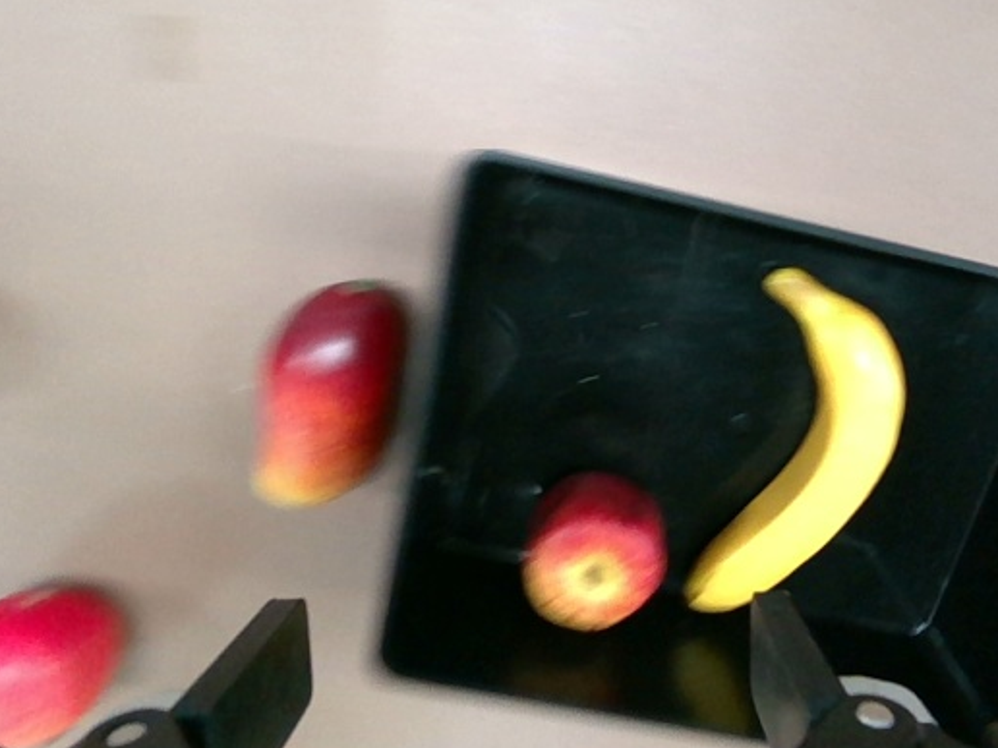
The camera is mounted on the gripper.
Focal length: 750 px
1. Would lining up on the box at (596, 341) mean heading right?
Yes
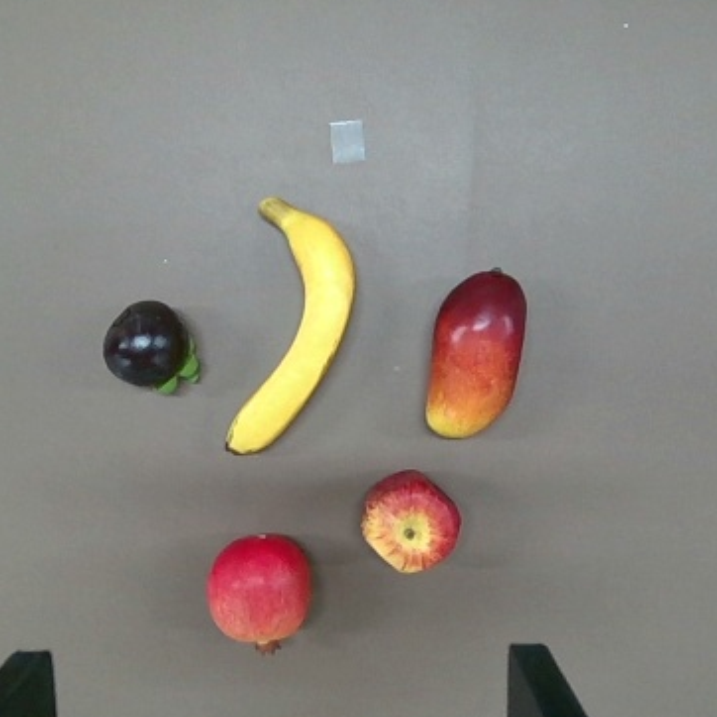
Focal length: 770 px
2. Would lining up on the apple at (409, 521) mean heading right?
Yes
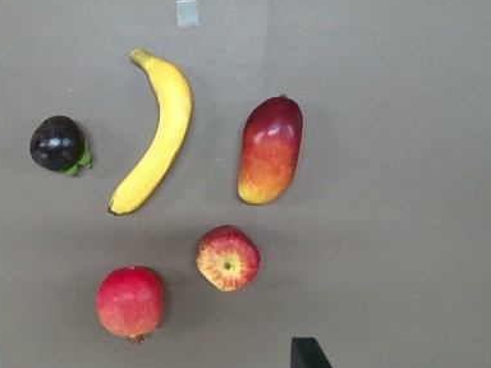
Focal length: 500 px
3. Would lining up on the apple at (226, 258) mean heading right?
Yes
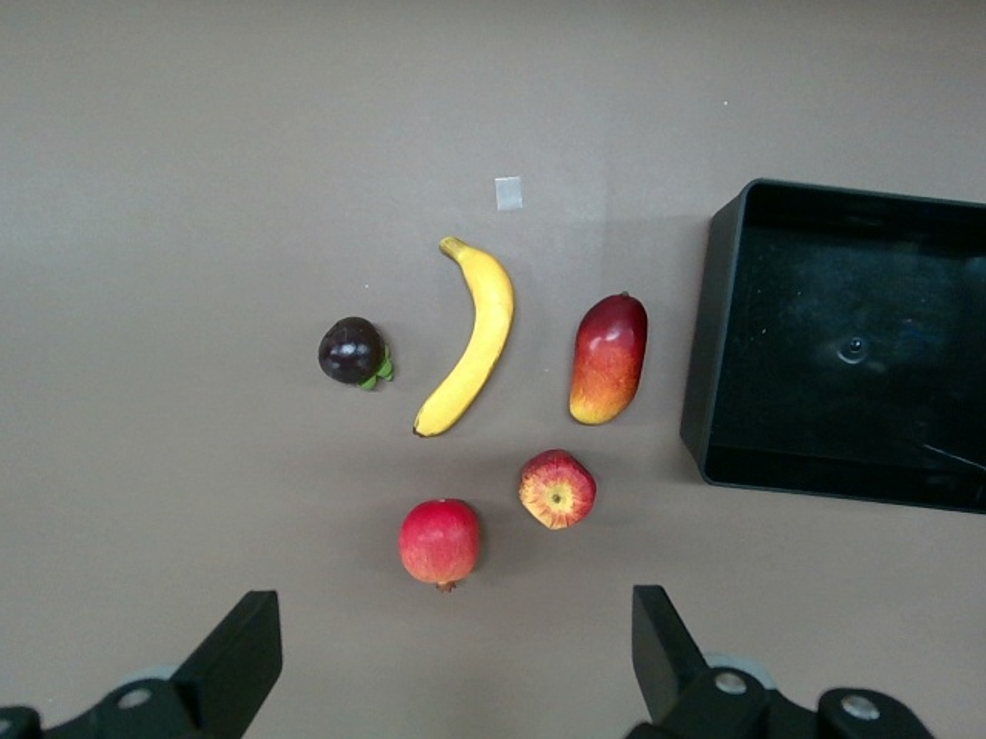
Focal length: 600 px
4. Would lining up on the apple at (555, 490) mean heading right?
Yes
